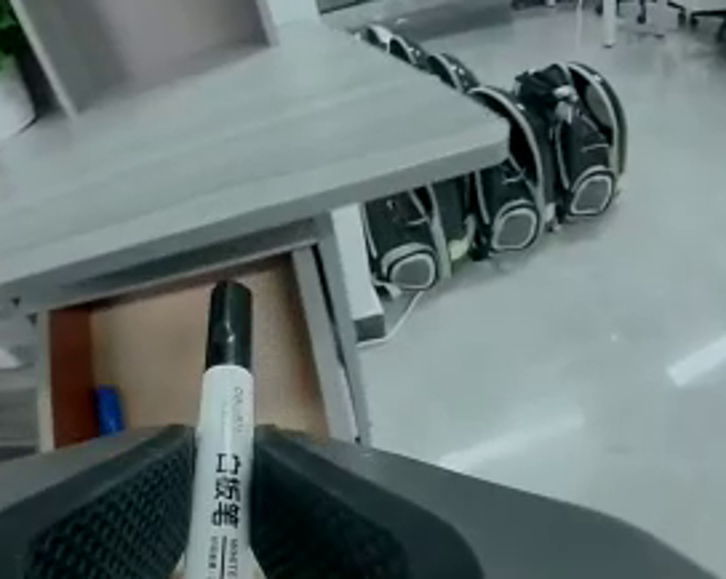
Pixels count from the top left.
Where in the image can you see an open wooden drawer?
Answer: (177, 340)
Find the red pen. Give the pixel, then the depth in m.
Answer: I can't spot any red pen.
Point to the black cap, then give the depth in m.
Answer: (230, 326), 0.12 m
